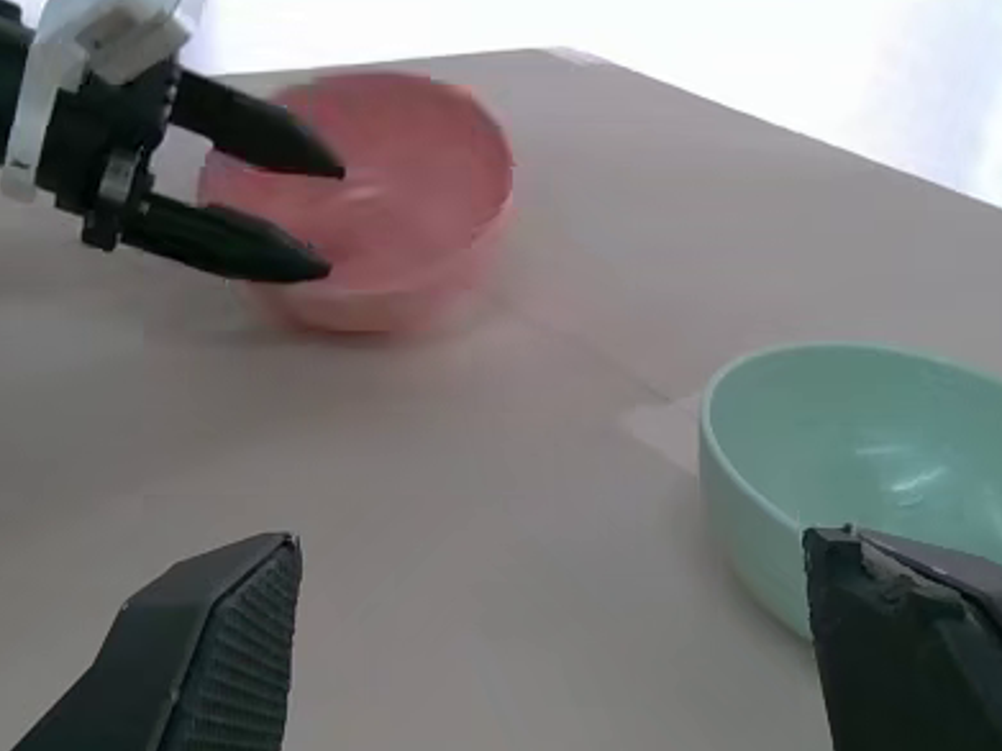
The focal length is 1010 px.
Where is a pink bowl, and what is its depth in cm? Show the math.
Pixel: (401, 229)
Endpoints: (224, 202), (506, 202)
Apparent span = 506 − 224 = 282 px
True span ≈ 12.2 cm
Depth = focal length × true span / apparent span = 1010 × 12.2 / 282 = 43.7 cm
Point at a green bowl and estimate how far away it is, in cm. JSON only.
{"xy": [821, 434], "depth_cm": 34.2}
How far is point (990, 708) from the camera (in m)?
0.066
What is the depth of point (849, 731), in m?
0.089
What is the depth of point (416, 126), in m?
0.463
